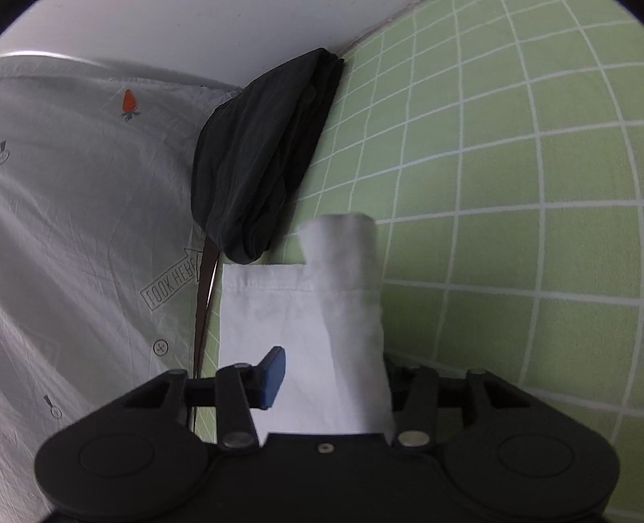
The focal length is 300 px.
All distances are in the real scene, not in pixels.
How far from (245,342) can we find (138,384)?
33.6cm

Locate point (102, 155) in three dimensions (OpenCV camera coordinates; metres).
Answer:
(-0.367, -0.202, 0.352)

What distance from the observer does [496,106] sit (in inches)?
4.85

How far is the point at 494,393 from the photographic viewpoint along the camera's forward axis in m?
0.076

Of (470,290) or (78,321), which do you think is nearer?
(470,290)

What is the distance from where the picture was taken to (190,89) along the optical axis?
396mm

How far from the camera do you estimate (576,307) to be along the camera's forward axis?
83 millimetres

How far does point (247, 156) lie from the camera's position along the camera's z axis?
308 mm

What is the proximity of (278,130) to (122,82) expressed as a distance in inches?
14.70

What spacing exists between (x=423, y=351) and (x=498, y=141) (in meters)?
0.113

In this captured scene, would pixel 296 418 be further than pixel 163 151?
No

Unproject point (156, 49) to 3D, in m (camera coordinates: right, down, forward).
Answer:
(-0.260, -0.348, 0.297)

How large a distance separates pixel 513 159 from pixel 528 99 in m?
0.038

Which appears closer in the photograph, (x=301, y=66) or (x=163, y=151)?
(x=301, y=66)

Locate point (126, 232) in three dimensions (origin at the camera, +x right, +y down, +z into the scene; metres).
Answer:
(-0.319, -0.075, 0.394)

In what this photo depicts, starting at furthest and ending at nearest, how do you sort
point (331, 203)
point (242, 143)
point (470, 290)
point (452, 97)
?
point (242, 143) > point (331, 203) > point (452, 97) > point (470, 290)

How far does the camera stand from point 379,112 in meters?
0.210

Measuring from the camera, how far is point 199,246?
477 millimetres

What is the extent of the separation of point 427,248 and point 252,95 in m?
0.323

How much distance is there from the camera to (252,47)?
30.8cm

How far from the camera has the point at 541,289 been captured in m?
0.097

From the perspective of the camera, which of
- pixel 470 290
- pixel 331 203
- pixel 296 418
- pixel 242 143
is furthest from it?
pixel 242 143
